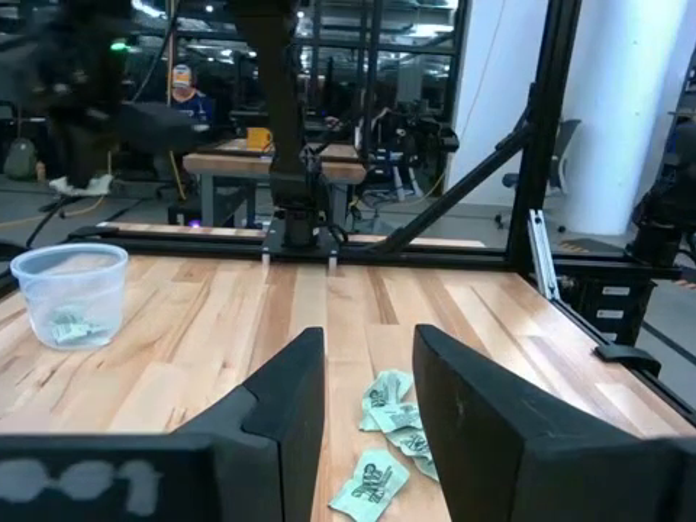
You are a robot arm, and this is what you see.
<question>how far away is the point at (x=342, y=325) from the camera in this shot
Roughly is fine. Tell me briefly.</question>
<answer>The point at (x=342, y=325) is at a depth of 57 cm.</answer>
<question>How far does the camera sit from the point at (x=144, y=279)? Roughly is fine. Answer in a sentence.</question>
<answer>From the viewpoint of this photo, the point at (x=144, y=279) is 65 cm away.</answer>
<question>How far is the point at (x=179, y=328) from where the picture was taken? Roughly is fine. Answer in a sentence.</question>
<answer>The distance between the lens and the point at (x=179, y=328) is 52 cm.</answer>
<question>Now find how far the point at (x=305, y=219) is from the point at (x=170, y=341). Roughly is fine. Answer in a sentence.</question>
<answer>In the real scene, the point at (x=170, y=341) and the point at (x=305, y=219) are separated by 33 cm, point to point.</answer>
<question>I'd like to know the distance between the point at (x=337, y=171) and the point at (x=287, y=315). Roughly is fine. Answer in a sentence.</question>
<answer>The point at (x=287, y=315) lies at a distance from the point at (x=337, y=171) of about 146 cm.</answer>
<question>Check whether the distance from the camera to the point at (x=305, y=219) is below 150 cm. Return a boolean.</question>
<answer>True</answer>
<question>How far back from the lens is the point at (x=170, y=341)? Roughly is fine. Answer in a sentence.</question>
<answer>The photo places the point at (x=170, y=341) at a depth of 49 cm.</answer>
